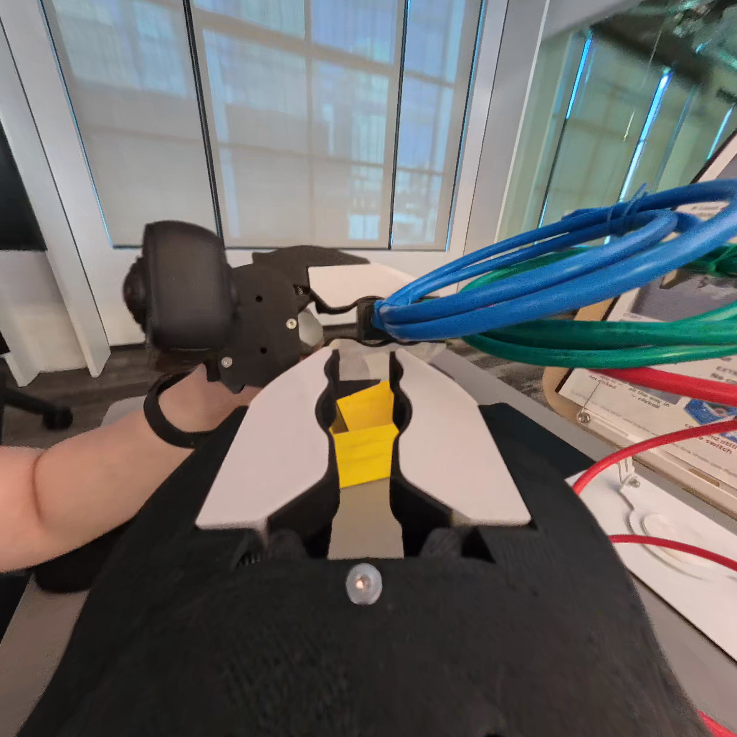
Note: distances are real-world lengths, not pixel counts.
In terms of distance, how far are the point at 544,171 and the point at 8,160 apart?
4.455 metres

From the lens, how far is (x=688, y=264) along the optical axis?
0.405 feet

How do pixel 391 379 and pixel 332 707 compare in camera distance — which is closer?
pixel 332 707

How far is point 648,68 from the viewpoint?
3.611m

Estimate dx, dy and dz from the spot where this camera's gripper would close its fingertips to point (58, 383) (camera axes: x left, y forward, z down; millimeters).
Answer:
(1972, 1826, 101)

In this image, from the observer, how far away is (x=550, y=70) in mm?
2688

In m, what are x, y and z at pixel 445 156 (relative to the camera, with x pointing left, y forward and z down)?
(-0.748, 3.006, -2.058)

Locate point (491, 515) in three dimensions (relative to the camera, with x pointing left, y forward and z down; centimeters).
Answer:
(-2.6, 6.4, 3.1)

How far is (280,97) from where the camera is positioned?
7.473 ft

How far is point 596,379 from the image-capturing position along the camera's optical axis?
345 millimetres

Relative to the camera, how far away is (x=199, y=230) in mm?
101

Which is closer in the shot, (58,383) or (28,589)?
(28,589)

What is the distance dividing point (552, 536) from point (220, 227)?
289.2 cm

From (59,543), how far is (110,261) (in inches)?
102.54

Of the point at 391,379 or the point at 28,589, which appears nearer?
the point at 391,379

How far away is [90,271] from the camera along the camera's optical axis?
7.031 feet

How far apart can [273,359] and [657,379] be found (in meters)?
0.166

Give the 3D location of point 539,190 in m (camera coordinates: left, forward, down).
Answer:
(-2.043, 3.687, -2.117)

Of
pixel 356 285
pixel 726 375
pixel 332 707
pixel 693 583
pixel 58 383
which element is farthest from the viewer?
pixel 58 383

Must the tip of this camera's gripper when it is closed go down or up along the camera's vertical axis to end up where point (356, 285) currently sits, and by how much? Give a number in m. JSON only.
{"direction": "up", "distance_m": 0.046}

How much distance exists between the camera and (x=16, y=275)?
1828mm

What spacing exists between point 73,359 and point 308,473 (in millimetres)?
2876

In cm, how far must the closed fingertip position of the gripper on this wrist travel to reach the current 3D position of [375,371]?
5.3

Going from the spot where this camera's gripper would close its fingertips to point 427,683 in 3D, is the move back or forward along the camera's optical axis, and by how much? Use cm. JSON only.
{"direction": "back", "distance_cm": 10.5}

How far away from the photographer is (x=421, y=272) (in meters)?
3.330

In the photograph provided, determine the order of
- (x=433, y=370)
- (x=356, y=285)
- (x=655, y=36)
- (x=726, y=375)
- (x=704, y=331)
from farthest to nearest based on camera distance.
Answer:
(x=655, y=36) → (x=726, y=375) → (x=356, y=285) → (x=433, y=370) → (x=704, y=331)

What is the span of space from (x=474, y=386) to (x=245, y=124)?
2659 mm
